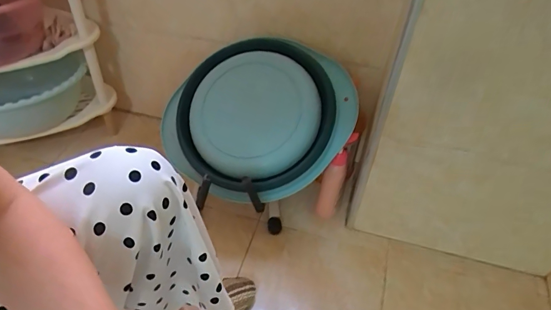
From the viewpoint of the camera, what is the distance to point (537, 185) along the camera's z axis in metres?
0.741

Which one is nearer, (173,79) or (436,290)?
(436,290)

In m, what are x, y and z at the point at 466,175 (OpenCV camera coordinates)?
(0.352, 0.039, 0.766)

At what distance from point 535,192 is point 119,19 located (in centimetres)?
100.1

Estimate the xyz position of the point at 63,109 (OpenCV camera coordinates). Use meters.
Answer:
(-0.596, -0.128, 1.072)

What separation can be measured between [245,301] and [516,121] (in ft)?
1.881

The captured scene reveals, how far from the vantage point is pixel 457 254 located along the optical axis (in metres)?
0.901

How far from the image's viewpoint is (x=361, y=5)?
0.968 meters

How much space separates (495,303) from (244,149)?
0.595 metres

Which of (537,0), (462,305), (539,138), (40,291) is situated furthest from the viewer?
(462,305)

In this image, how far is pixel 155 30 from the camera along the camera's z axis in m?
1.018

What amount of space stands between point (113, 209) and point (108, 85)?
2.869ft

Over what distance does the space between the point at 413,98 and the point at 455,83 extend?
0.206ft

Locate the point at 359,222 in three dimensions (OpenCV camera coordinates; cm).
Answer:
(19.6, 16.0, 94.8)

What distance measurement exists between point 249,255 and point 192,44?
21.93 inches

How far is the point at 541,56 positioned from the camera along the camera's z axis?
24.87 inches

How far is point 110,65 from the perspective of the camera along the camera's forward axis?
1.116 m

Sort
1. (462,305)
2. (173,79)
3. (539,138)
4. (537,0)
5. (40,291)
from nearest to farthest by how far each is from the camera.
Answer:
(40,291) < (537,0) < (539,138) < (462,305) < (173,79)

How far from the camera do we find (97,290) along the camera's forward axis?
11.84 inches

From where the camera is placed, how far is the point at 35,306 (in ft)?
0.945

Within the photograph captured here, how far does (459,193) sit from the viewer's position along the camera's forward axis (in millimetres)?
805

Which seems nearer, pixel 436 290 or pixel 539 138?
pixel 539 138

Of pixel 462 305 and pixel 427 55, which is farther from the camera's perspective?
pixel 462 305
